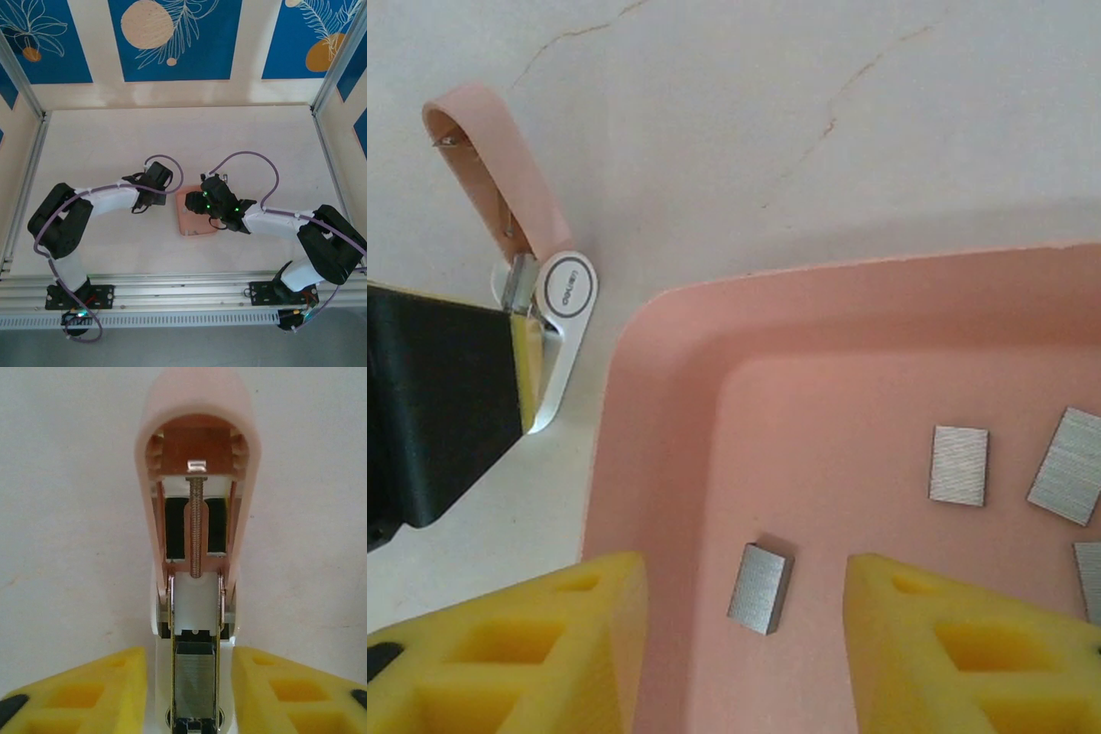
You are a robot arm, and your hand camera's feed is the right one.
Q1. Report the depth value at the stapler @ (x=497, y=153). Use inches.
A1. 7.2 inches

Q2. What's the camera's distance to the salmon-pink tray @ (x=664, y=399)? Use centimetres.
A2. 16.2 centimetres

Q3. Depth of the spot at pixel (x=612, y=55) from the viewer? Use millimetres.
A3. 245 millimetres

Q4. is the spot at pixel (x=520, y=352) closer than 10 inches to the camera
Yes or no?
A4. Yes

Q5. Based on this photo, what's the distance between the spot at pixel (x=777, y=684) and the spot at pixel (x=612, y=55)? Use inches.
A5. 9.3 inches

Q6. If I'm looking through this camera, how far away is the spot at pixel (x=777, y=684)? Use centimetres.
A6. 15.2 centimetres

